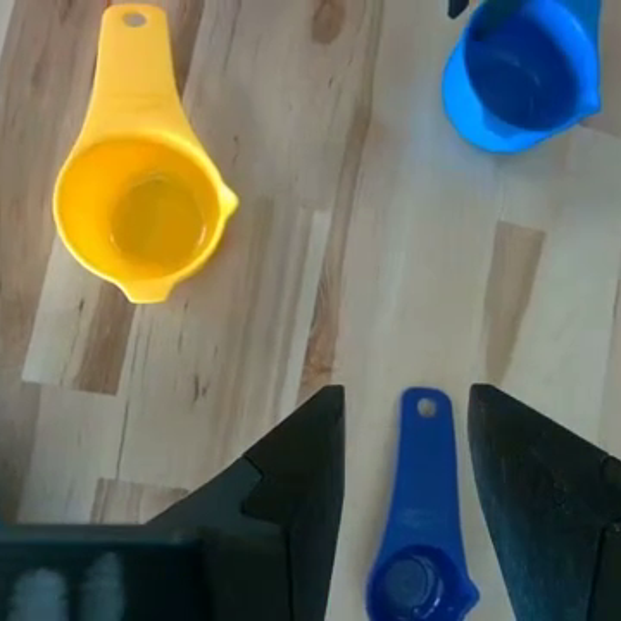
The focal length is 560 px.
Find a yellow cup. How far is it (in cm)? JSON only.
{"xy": [142, 200], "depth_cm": 28.0}
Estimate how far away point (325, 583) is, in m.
0.083
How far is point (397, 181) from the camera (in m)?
0.311
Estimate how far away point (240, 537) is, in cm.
4.3
